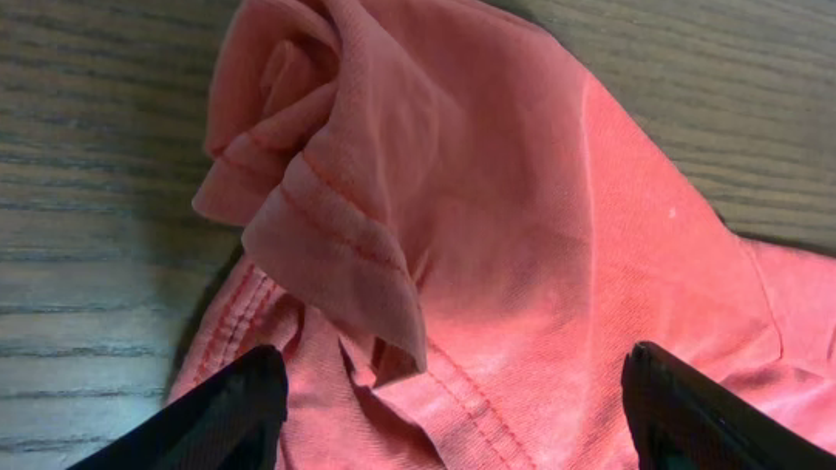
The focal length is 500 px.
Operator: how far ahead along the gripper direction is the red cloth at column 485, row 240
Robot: Roughly 32 millimeters.
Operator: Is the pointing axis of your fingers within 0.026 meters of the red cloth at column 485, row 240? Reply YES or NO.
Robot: YES
